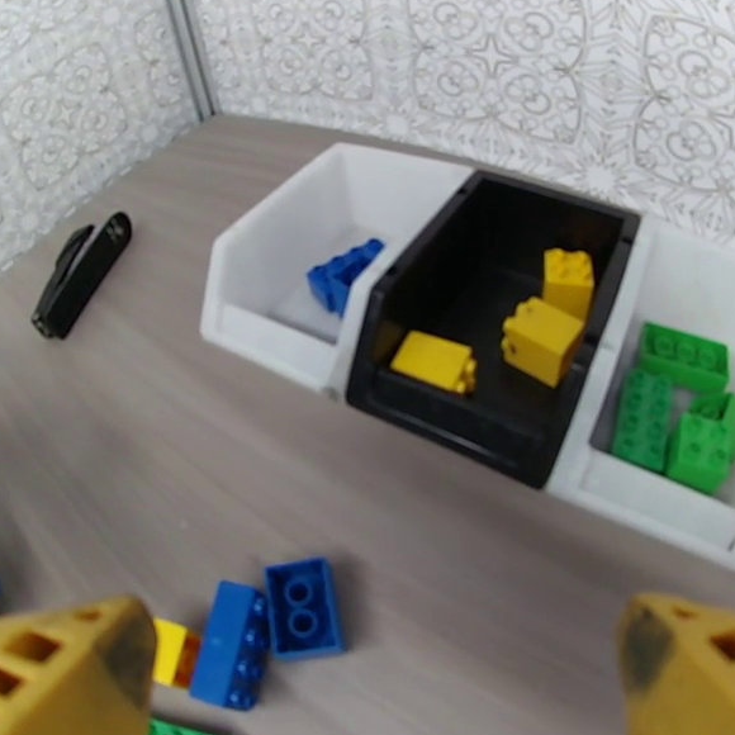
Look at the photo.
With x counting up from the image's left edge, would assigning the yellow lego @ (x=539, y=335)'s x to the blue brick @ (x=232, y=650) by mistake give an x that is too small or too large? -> too large
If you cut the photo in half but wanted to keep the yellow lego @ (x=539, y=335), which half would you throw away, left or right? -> left
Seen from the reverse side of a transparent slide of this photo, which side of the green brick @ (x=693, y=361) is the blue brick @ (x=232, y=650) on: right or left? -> right
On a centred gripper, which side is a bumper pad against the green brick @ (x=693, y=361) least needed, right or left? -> left
